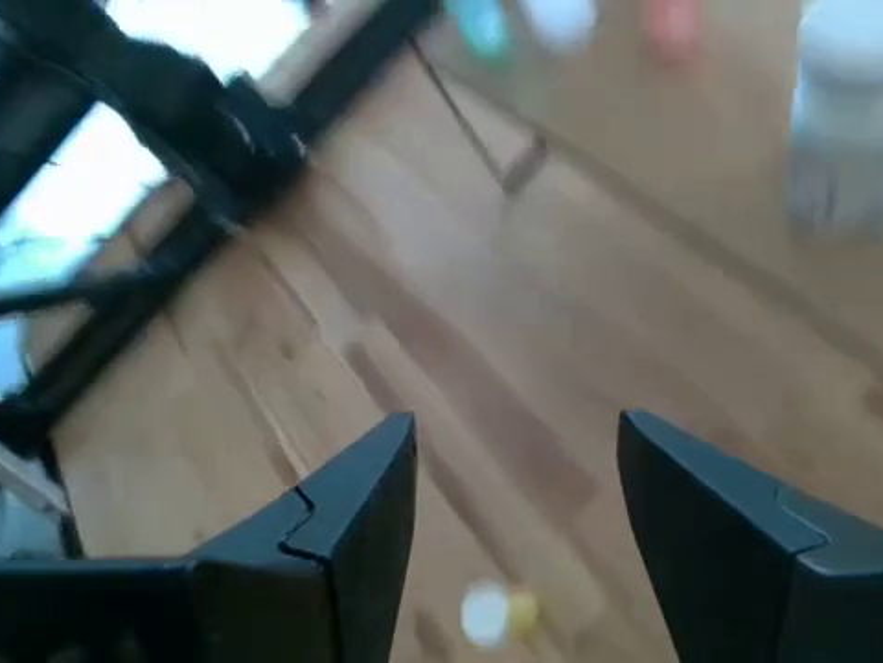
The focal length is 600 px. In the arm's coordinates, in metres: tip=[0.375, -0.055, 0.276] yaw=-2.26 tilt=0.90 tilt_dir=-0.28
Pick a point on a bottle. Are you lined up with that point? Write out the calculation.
Bottle: at (876, 45)
Spot straight below the gripper: (717, 556)
Error right in the image ≈ 0.086 m
Error up in the image ≈ 0.108 m
Image right, in the arm's axes = (cos(yaw), sin(yaw)) = (cos(-2.26), sin(-2.26)) = (-0.636, -0.772)
Image up, in the arm's axes = (-sin(yaw), cos(yaw)) = (0.772, -0.636)
Move = error right × image right + error up × image up = 0.086 × (-0.636, -0.772) + 0.108 × (0.772, -0.636) = (0.029, -0.135) m
New position = tip + move = (0.375, -0.055) + (0.029, -0.135) = (0.404, -0.190) m
Length of the move = √(0.029² + (-0.135)²) = 0.138 m
Lined up (within 0.02 m)? 0.138 ≥ 0.02, so no
